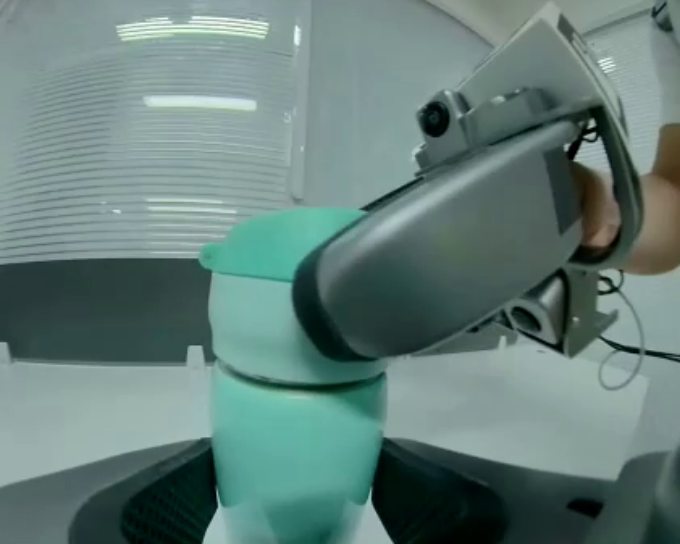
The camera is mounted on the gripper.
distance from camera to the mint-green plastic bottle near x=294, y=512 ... 5 cm
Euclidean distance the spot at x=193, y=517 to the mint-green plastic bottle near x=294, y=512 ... 3 cm
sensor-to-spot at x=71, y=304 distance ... 35 cm
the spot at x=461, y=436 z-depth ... 31 cm
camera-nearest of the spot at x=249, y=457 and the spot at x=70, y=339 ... the spot at x=249, y=457
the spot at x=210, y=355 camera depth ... 50 cm
